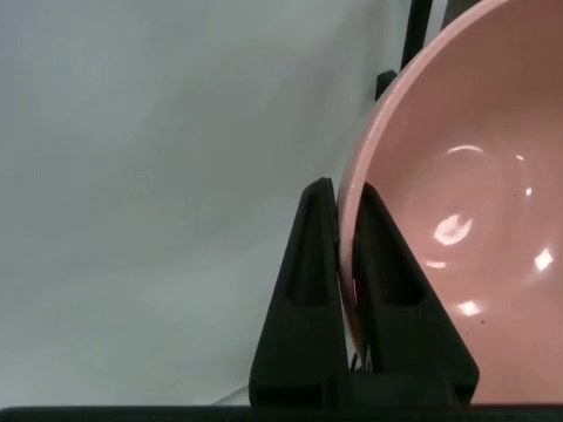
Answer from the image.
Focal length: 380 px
(1) Tell me the distance from the viewpoint to the spot at x=527, y=311. Give it in inches. Roughly is fine.
Solution: 6
(2) What is the distance between the spot at x=527, y=311 and the spot at x=67, y=353, measured point to point in inches? Roughly is fine.
Solution: 12
(3) ok so the spot at x=346, y=50 and the spot at x=514, y=115, which one is further away from the camera in this shot
Solution: spot at x=346, y=50
(4) Which of the spot at x=242, y=191 and the spot at x=67, y=353 is at the greater distance from the camera?
Solution: spot at x=67, y=353
(5) Find the depth of the spot at x=162, y=267. Give it in inches. Roughly is fine.
Solution: 11
(6) what is distance of the spot at x=131, y=293 to the camera
Give it in inches. Roughly is fine.
Solution: 11
